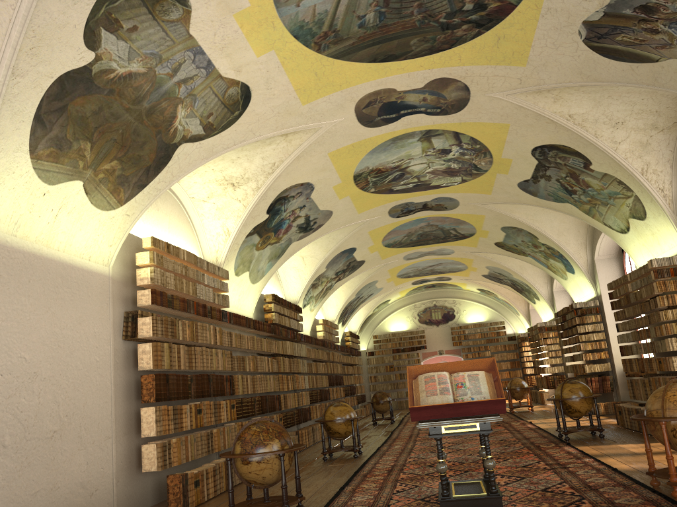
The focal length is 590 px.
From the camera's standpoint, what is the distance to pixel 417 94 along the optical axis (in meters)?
12.1

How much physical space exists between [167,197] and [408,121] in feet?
18.6

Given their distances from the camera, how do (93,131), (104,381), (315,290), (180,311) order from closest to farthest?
1. (93,131)
2. (104,381)
3. (180,311)
4. (315,290)

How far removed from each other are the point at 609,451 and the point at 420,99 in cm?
811

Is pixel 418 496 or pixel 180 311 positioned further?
pixel 180 311

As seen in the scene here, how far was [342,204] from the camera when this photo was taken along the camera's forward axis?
57.8 feet

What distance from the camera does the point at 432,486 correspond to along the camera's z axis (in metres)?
9.70

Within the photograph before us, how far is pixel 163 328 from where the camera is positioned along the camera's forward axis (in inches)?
417

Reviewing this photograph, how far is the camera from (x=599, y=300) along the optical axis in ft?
67.2

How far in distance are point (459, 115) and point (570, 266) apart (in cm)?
1077

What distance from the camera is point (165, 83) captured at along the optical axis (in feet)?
29.0

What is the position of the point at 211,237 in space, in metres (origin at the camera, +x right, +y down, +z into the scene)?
(-3.15, -0.69, 14.49)

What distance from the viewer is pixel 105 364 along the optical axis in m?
9.60

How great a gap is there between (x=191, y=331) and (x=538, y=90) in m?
8.41

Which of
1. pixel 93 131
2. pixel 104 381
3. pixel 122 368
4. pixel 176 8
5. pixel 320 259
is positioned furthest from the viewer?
pixel 320 259

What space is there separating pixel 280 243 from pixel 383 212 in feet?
14.1

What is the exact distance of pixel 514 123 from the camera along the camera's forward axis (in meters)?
13.2

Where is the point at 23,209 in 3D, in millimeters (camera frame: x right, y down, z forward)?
(-4260, -753, 7927)

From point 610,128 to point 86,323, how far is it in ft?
36.0

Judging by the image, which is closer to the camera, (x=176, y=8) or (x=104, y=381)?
(x=176, y=8)

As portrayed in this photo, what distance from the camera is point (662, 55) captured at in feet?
30.1

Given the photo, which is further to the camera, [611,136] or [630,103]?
[611,136]

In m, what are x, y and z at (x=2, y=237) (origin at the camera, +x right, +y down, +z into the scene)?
(-4.38, -0.35, 7.63)
